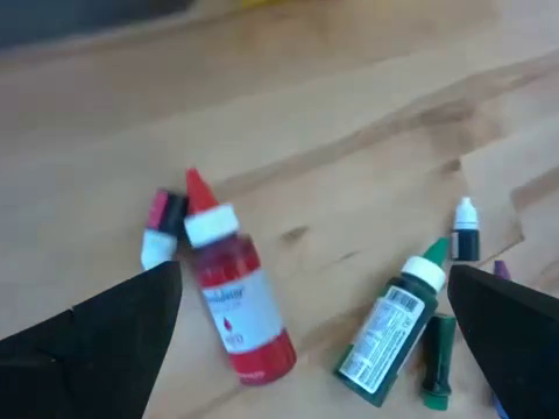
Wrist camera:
**Question:** How far into the scene is the red dye bottle seen at (234, 283), counting from the camera?
(1) 19 centimetres (2) 38 centimetres (3) 147 centimetres (4) 74 centimetres
**Answer:** (1)

**Question:** Measure the width of the red dye bottle seen at (234, 283) from the image.
(1) 5 centimetres (2) 6 centimetres (3) 9 centimetres (4) 3 centimetres
**Answer:** (4)

**Question:** How long is the red dye bottle seen at (234, 283)?
(1) 12 centimetres (2) 6 centimetres (3) 26 centimetres (4) 3 centimetres
**Answer:** (1)

